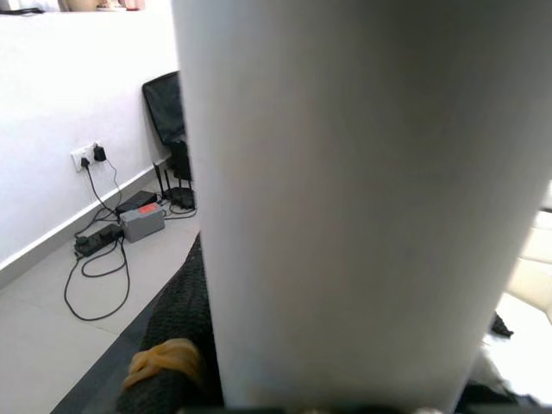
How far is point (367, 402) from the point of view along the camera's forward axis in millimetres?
63

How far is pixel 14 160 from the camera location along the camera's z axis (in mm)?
1071

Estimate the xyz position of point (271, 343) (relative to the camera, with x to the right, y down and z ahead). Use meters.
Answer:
(-0.001, 0.025, 0.061)

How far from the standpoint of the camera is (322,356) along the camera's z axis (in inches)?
2.37

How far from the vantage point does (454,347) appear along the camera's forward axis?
60 millimetres

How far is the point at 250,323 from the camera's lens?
0.06 meters

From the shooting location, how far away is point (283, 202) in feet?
0.17

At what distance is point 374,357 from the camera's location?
5.9 cm

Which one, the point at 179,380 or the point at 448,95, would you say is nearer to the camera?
the point at 448,95

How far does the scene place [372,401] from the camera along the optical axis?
0.207 ft

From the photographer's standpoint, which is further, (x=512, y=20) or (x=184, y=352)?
(x=184, y=352)

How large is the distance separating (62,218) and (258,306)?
144.0cm

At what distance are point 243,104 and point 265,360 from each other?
4.5 cm

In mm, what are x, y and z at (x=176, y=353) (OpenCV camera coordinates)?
(-19, 29, 67)

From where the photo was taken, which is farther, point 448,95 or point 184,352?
point 184,352

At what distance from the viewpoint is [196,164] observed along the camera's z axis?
57 mm

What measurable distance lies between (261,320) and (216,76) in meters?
0.04

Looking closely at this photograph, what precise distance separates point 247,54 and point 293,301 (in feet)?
0.12

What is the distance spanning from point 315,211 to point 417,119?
1.8 centimetres

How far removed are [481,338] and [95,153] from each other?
1.48 meters

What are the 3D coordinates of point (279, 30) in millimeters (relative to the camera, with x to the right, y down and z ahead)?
(0, -22, 43)
